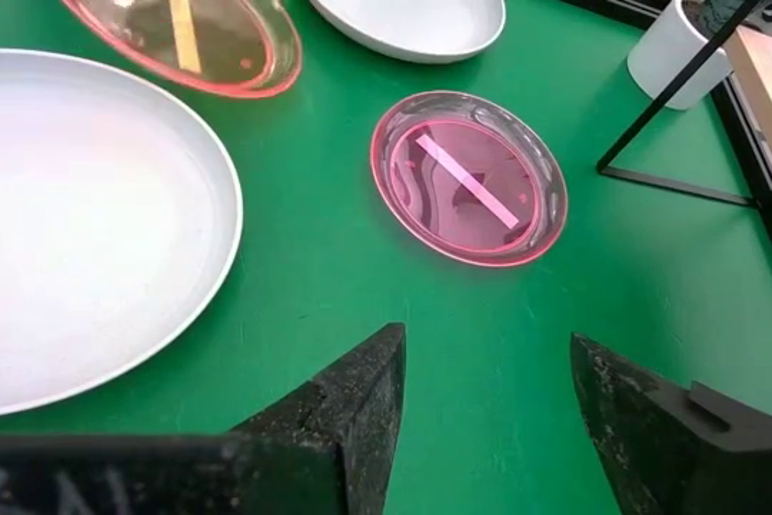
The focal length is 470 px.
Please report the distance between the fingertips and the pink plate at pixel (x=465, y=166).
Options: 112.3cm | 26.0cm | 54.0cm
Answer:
26.0cm
